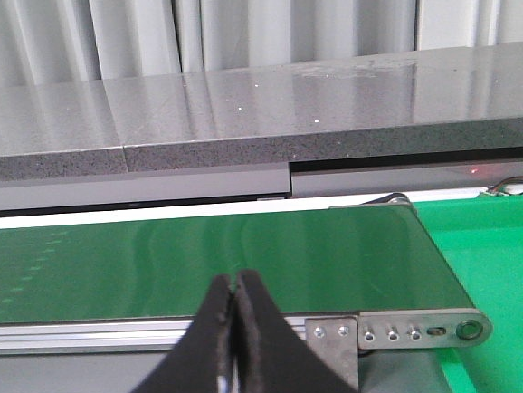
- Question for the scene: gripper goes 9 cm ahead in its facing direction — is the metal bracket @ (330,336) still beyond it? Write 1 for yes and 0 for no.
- 1
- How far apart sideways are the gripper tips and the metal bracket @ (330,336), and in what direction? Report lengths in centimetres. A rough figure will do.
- Should be 6 cm right.
